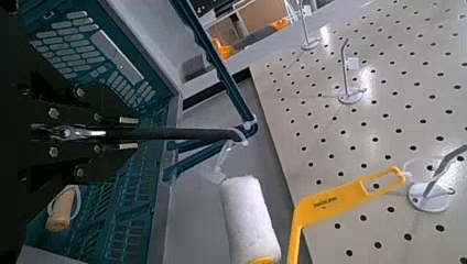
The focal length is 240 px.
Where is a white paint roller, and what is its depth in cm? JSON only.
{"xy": [253, 244], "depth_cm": 19.0}
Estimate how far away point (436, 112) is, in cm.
29.0
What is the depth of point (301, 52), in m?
0.48
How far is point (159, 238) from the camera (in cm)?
22.2
